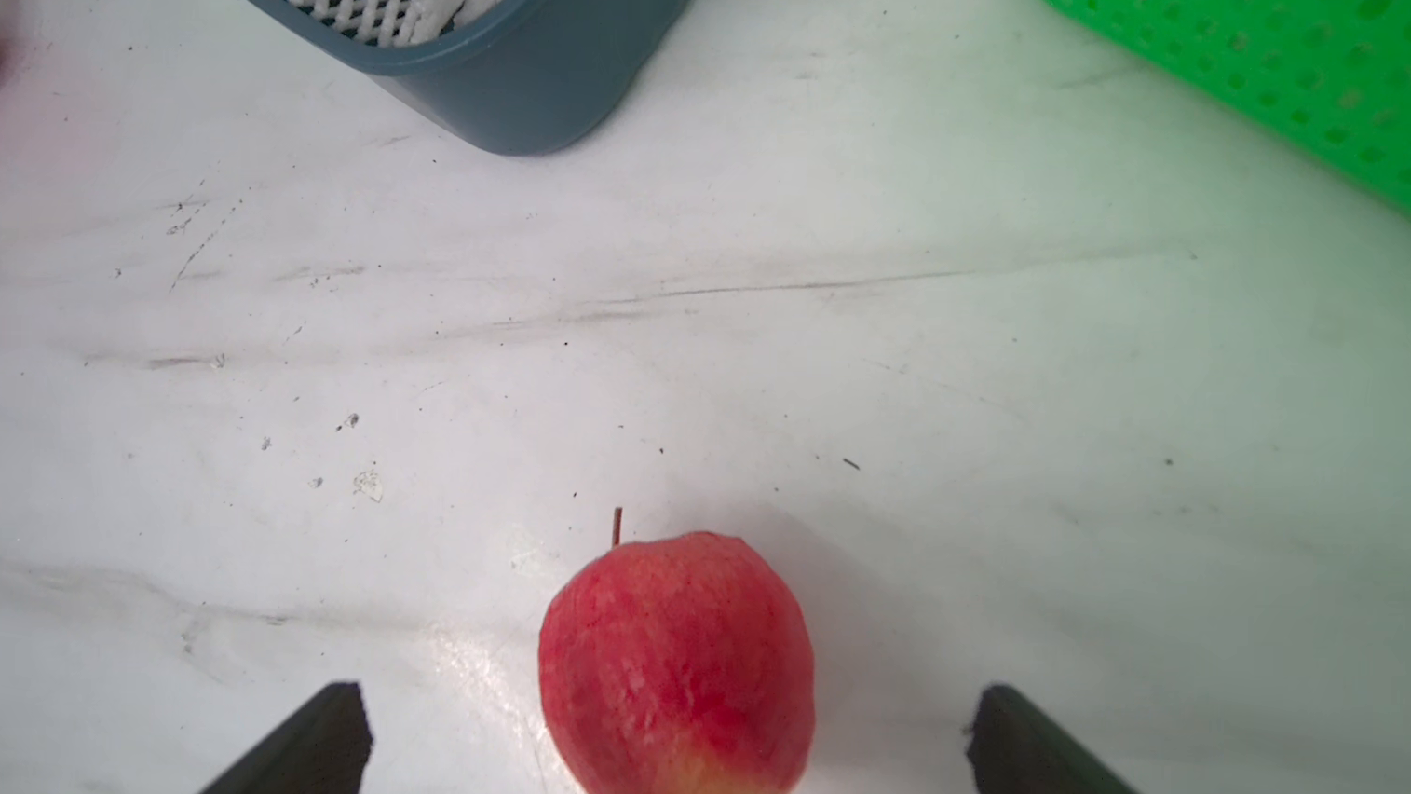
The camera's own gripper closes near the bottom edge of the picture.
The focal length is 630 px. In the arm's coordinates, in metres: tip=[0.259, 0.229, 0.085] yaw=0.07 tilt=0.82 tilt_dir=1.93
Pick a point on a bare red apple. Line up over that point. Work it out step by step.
Bare red apple: at (671, 638)
Where the gripper would land: (704, 712)
Offset right in the image: about -0.006 m
Offset up in the image: about 0.011 m
Image right, in the arm's axes = (cos(yaw), sin(yaw)) = (cos(0.07), sin(0.07)) = (0.998, 0.070)
Image up, in the arm's axes = (-sin(yaw), cos(yaw)) = (-0.070, 0.998)
Move = offset right * image right + offset up * image up = -0.006 * (0.998, 0.070) + 0.011 * (-0.070, 0.998) = (-0.007, 0.011) m
New position = tip + move = (0.259, 0.229) + (-0.007, 0.011) = (0.252, 0.240) m
Distance to move = sqrt((-0.007)^2 + 0.011^2) = 0.013 m
Lined up already (within 0.02 m)? 0.013 < 0.02, so yes
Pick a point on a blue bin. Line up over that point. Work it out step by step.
Blue bin: at (529, 75)
Where the gripper would land: (704, 712)
Offset right in the image: about -0.051 m
Offset up in the image: about 0.151 m
Image right, in the arm's axes = (cos(yaw), sin(yaw)) = (cos(0.07), sin(0.07)) = (0.998, 0.070)
Image up, in the arm's axes = (-sin(yaw), cos(yaw)) = (-0.070, 0.998)
Move = offset right * image right + offset up * image up = -0.051 * (0.998, 0.070) + 0.151 * (-0.070, 0.998) = (-0.061, 0.147) m
New position = tip + move = (0.259, 0.229) + (-0.061, 0.147) = (0.198, 0.376) m
Distance to move = sqrt((-0.061)^2 + 0.147^2) = 0.159 m
Lined up already (within 0.02 m)? 0.159 >= 0.02, so no
